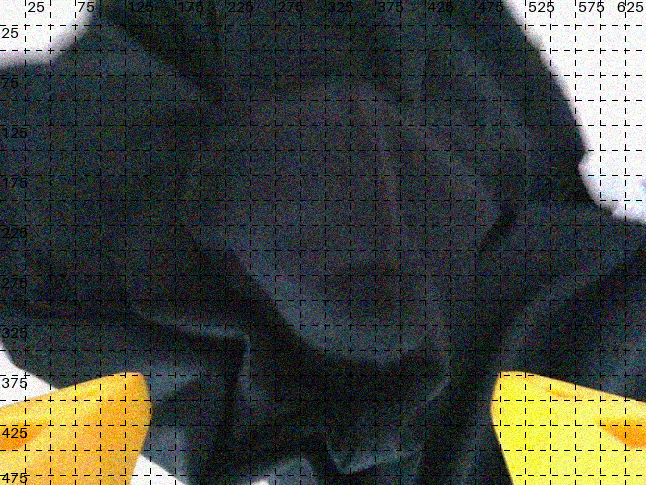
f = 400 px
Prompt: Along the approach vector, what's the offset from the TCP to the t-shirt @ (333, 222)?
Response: About 8.0 centimetres.

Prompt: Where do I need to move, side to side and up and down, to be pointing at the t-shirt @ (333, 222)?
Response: Right by 0.6 centimetres, up by 1.0 centimetres.

